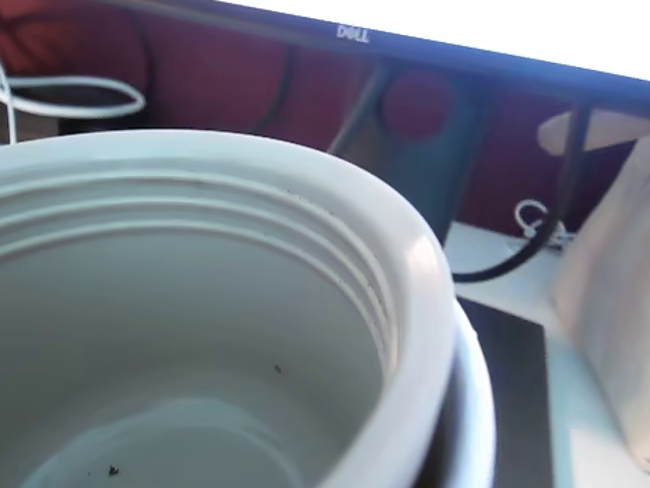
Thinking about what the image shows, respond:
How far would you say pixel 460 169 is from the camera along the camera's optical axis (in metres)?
0.256

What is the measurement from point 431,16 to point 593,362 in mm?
220

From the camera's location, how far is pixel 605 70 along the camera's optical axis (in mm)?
150

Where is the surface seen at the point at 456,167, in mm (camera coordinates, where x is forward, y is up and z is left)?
(254, 42, -71)

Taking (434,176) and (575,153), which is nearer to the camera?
(575,153)

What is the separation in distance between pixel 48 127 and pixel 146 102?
0.454 feet

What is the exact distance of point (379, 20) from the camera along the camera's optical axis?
177 mm

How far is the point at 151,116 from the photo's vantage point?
0.538 metres

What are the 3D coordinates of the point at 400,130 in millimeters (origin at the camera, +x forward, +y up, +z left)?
(250, 61, -40)

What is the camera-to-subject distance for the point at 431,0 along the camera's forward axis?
167 millimetres

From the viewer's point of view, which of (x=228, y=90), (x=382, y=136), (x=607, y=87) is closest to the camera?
(x=607, y=87)

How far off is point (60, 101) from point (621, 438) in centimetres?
53.9

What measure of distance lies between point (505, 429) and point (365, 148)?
6.19 inches

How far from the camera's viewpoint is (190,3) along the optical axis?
0.695ft

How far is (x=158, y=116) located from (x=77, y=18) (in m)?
0.144

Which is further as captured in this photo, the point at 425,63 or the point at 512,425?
the point at 512,425

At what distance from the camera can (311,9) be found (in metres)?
0.187

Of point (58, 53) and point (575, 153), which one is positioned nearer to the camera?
point (575, 153)

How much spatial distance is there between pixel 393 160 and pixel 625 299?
5.83 inches

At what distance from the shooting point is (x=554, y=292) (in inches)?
13.90

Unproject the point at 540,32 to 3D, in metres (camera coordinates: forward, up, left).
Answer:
(0.155, 0.070, -0.072)

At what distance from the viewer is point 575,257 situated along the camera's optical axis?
33.7 centimetres

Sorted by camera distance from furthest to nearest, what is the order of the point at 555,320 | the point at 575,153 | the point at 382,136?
the point at 555,320, the point at 382,136, the point at 575,153
